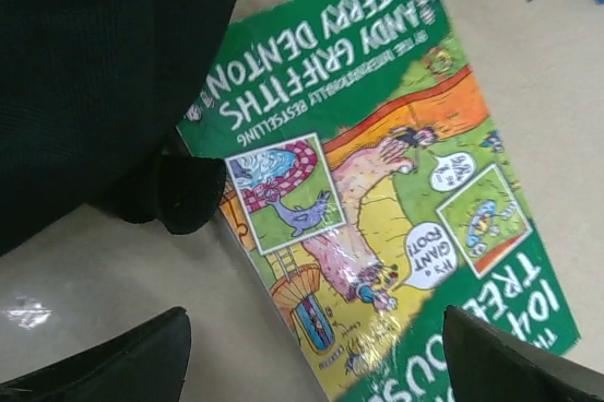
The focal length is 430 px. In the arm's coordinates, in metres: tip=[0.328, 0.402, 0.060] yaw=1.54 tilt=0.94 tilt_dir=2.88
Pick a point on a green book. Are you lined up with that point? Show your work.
Green book: at (375, 209)
Going straight down, the gripper lands at: (303, 312)
Offset right in the image ≈ 0.031 m
Offset up in the image ≈ 0.041 m
Image right, in the arm's axes = (cos(yaw), sin(yaw)) = (cos(1.54), sin(1.54)) = (0.031, 1.000)
Image up, in the arm's axes = (-sin(yaw), cos(yaw)) = (-1.000, 0.031)
Move = offset right * image right + offset up * image up = 0.031 * (0.031, 1.000) + 0.041 * (-1.000, 0.031) = (-0.040, 0.032) m
New position = tip + move = (0.328, 0.402) + (-0.040, 0.032) = (0.288, 0.434) m
Distance to move = sqrt((-0.040)^2 + 0.032^2) = 0.051 m
Lined up (within 0.02 m)? 0.051 >= 0.02, so no
